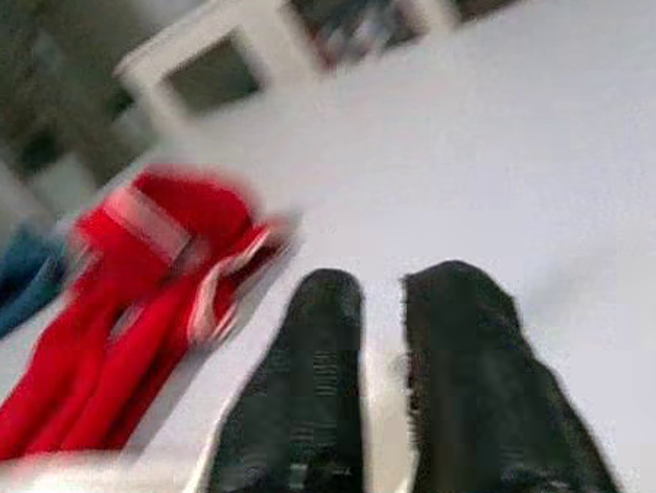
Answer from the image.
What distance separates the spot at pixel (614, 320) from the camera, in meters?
0.226 meters

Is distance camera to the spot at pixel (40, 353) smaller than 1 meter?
yes

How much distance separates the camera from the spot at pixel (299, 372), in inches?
2.8 inches

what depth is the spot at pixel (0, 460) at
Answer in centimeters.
35.8 centimeters

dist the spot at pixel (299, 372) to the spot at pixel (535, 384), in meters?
0.027 meters

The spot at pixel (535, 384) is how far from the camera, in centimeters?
6.6 centimeters

